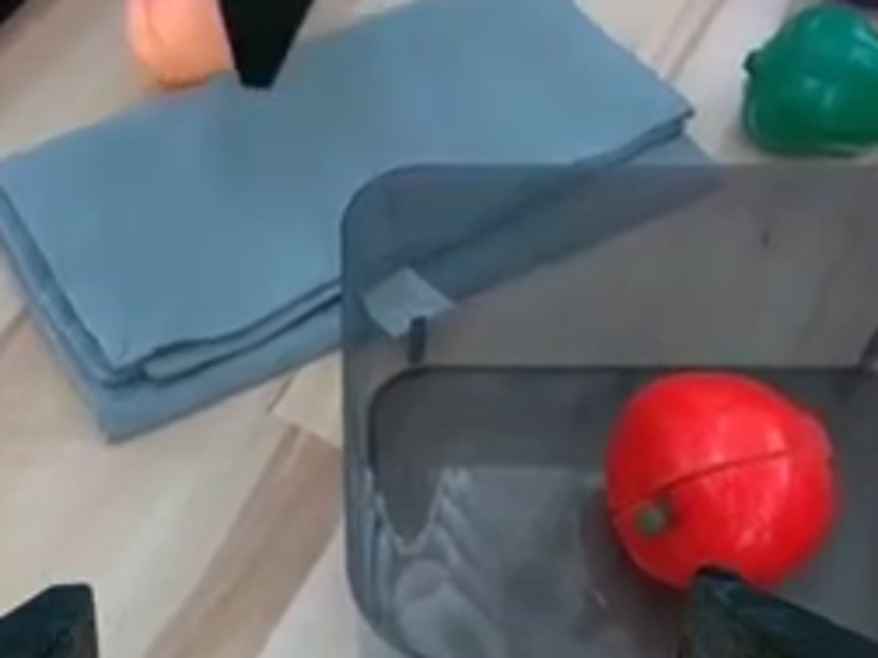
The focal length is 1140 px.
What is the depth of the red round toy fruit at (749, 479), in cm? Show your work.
Actual span ≈ 5.7 cm
Endpoints: (606, 479), (834, 479)
Span in pixels = 834 - 606 = 228 px
Depth = focal length × actual span / span in pixels = 1140 × 5.7 / 228 = 28.5 cm
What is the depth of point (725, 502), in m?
0.28
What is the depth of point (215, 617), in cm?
32.1
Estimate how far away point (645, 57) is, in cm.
43.9
